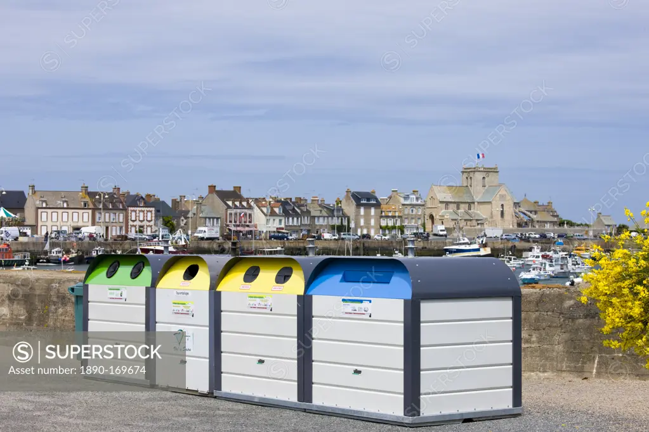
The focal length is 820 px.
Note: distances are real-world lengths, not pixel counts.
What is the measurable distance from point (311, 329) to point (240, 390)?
1.51 metres

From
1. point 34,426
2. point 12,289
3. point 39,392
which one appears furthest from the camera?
point 12,289

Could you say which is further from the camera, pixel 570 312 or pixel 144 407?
pixel 570 312

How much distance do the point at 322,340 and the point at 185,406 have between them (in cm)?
213

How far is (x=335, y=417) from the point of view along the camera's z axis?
10430mm

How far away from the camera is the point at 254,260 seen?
1180 cm

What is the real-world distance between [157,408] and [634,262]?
6738mm

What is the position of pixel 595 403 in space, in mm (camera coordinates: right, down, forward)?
(3714, 2570, 11227)

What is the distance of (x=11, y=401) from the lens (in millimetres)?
11023

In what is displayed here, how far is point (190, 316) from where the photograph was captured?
1192cm

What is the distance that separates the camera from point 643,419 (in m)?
10.4

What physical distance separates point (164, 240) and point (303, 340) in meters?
13.5

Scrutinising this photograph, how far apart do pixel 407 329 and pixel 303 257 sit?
2.18 metres

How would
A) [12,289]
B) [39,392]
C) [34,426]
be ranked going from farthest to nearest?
1. [12,289]
2. [39,392]
3. [34,426]

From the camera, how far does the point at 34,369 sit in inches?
520

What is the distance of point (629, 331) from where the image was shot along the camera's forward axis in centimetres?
1096

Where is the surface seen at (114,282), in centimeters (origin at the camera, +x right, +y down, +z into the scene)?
(-333, 106, 1297)

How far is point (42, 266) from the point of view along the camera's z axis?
7800 centimetres

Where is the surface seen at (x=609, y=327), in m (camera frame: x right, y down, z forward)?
(3.88, 1.52, 11.14)

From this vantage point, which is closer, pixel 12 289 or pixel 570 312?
pixel 570 312

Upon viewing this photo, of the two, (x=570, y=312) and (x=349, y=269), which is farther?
(x=570, y=312)

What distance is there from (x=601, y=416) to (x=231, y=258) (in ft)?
17.8

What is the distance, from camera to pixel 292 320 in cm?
1090
